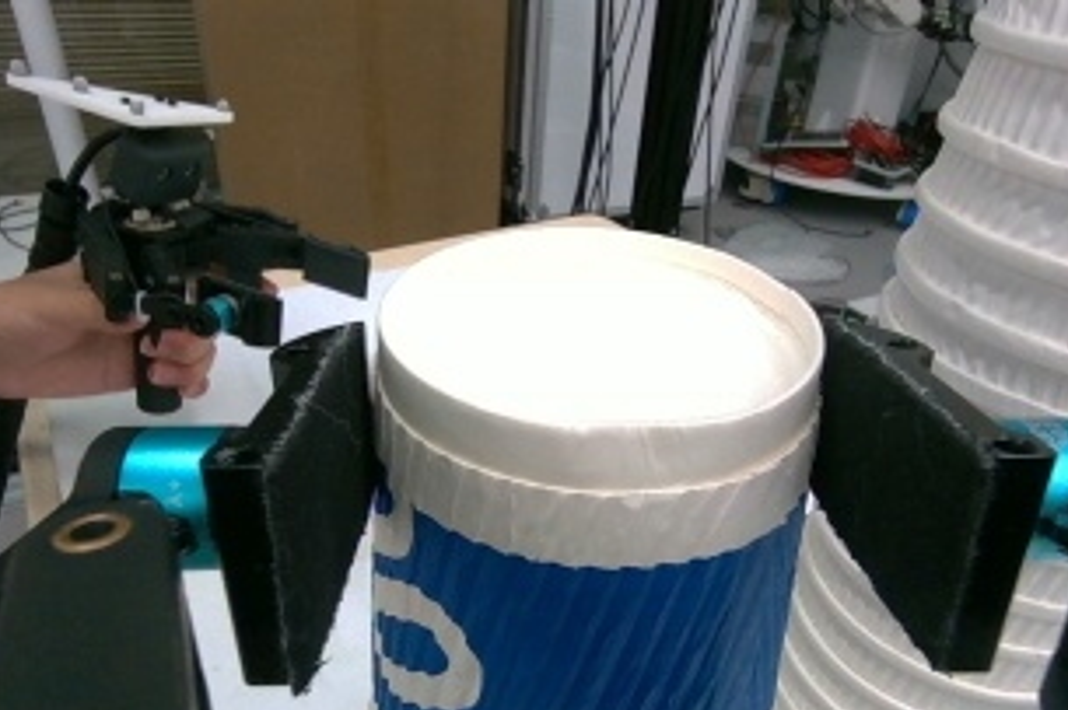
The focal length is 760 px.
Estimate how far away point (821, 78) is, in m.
3.03
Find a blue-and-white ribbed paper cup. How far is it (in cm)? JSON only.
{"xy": [600, 355], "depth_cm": 9.0}
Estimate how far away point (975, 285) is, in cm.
14.3
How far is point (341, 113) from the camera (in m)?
1.90
